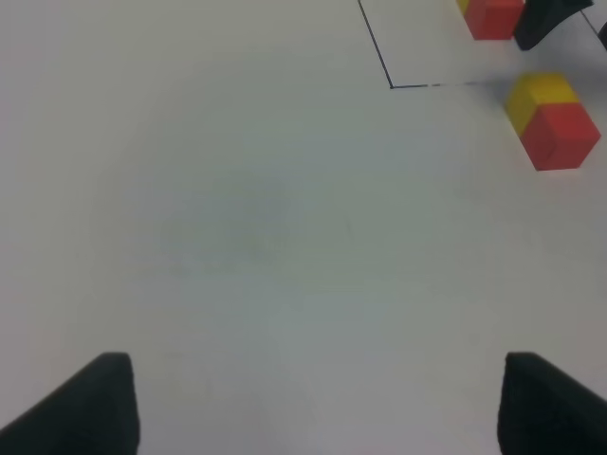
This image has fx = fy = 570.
**Question:** How far am I from the yellow block at (536, 89), measured at the fingertips?
(a) 97mm
(b) 46mm
(c) 438mm
(d) 207mm
**Answer:** c

**Question:** Is the red block at (561, 135) left or right of the robot hand?
(a) left
(b) right
**Answer:** b

**Question:** Along the approach direction, how far must the gripper still advance to reach the red block at (561, 135)?
(a) 350mm
(b) 732mm
**Answer:** a

